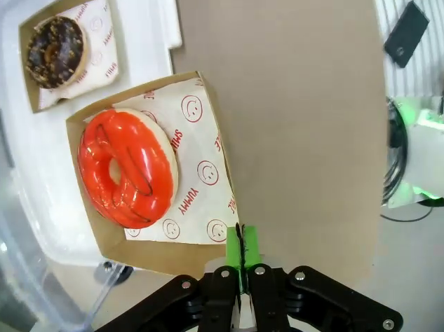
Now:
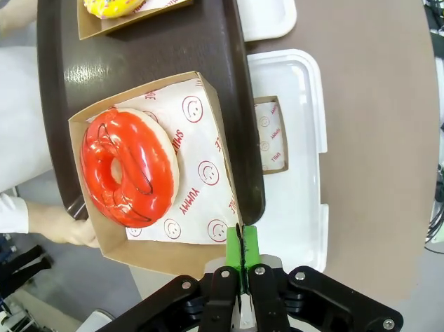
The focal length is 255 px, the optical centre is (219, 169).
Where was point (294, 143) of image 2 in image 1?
[136, 47]
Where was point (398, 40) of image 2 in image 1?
out of view
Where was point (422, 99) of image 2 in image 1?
out of view
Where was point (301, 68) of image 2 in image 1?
out of view
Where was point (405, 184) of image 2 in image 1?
[333, 101]
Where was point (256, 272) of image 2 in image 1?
on the gripper
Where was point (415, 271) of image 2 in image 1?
[372, 246]
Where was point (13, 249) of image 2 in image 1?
out of view
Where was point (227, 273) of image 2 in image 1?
on the gripper
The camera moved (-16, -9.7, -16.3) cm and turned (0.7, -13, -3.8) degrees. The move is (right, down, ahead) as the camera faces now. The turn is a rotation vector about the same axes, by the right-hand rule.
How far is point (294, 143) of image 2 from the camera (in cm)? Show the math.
Match in image 1: (136, 47)
Lens distortion: too large to triangulate
Depth ~ 44.1 cm
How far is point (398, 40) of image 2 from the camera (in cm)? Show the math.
Match in image 1: out of view, so can't triangulate
Depth ~ 33.4 cm
